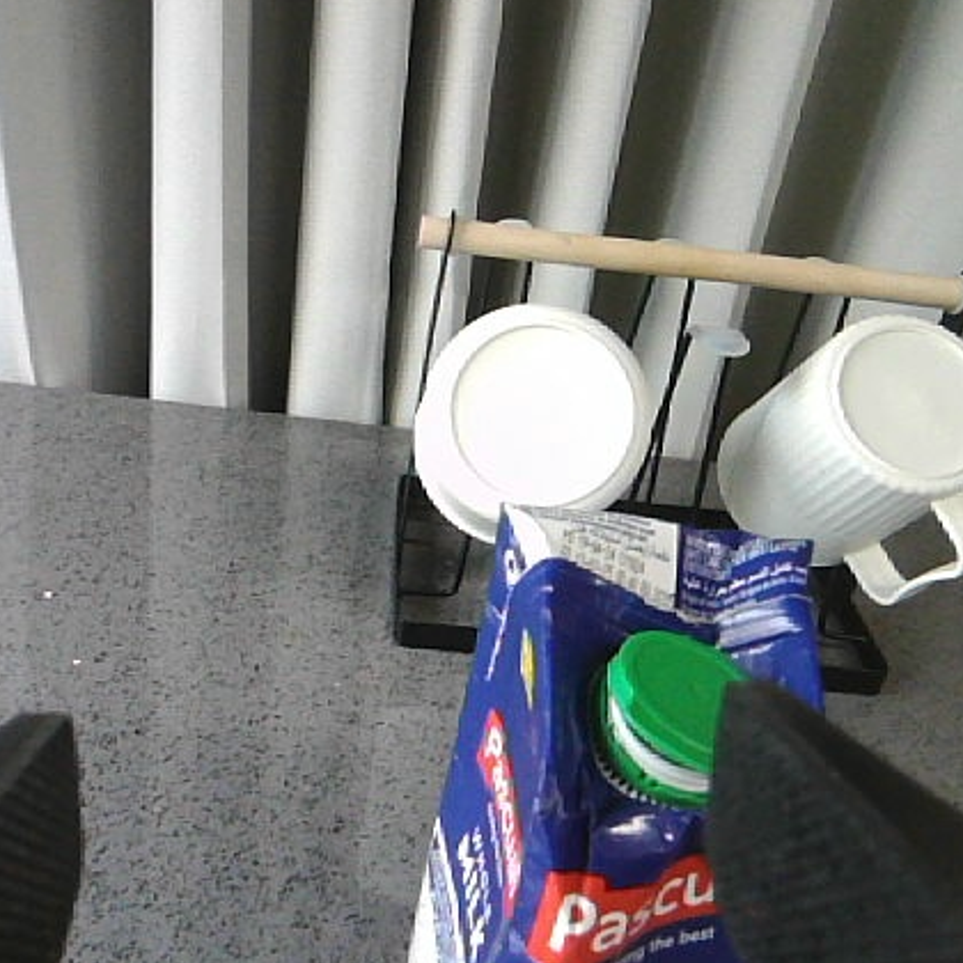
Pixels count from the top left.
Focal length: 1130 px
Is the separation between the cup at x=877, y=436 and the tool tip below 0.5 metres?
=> yes
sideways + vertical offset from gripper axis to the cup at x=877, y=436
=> right: 0.174 metres and down: 0.059 metres
